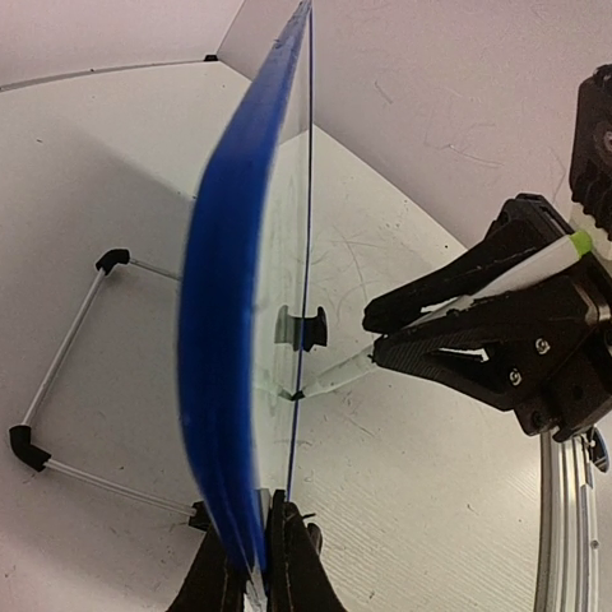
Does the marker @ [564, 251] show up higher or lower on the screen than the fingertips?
Higher.

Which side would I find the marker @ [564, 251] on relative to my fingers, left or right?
Right.

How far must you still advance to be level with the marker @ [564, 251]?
About 65 millimetres.

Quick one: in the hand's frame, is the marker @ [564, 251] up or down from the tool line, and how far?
45 millimetres up.

